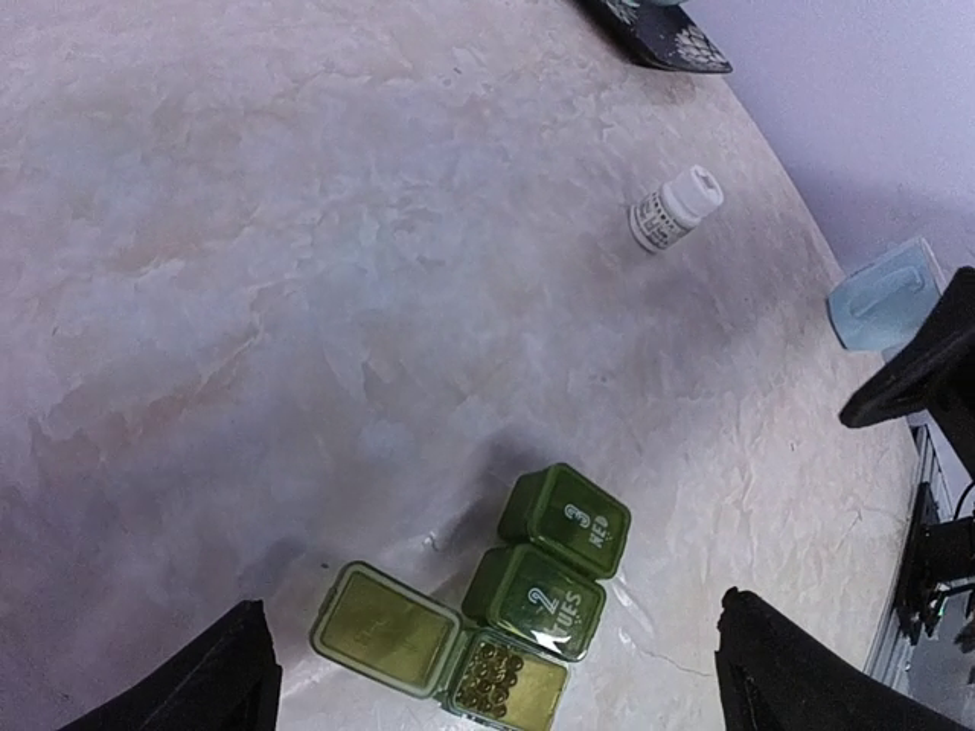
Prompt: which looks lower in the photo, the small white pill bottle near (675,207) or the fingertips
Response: The fingertips.

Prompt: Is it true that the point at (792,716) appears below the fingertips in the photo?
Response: Yes.

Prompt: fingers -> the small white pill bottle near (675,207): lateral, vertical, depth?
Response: 9.7 centimetres to the right, 4.6 centimetres up, 20.9 centimetres forward.

